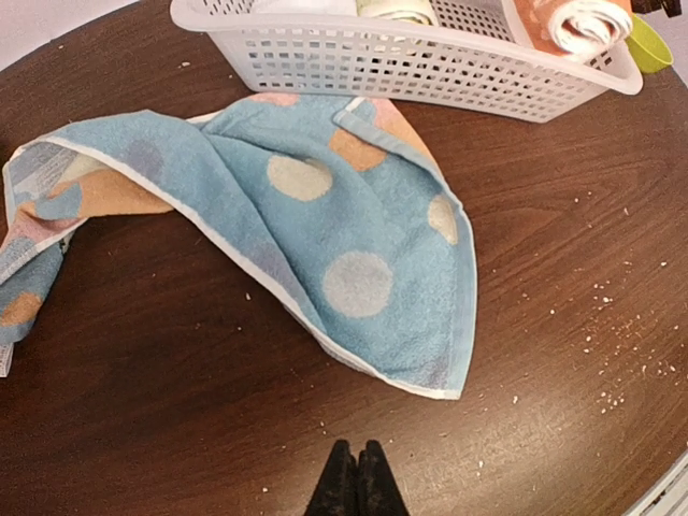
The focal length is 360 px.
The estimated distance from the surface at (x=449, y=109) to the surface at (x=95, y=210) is 11.8 in.
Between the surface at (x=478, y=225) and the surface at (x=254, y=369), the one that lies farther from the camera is the surface at (x=478, y=225).
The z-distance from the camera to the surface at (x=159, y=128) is 8.7 in.
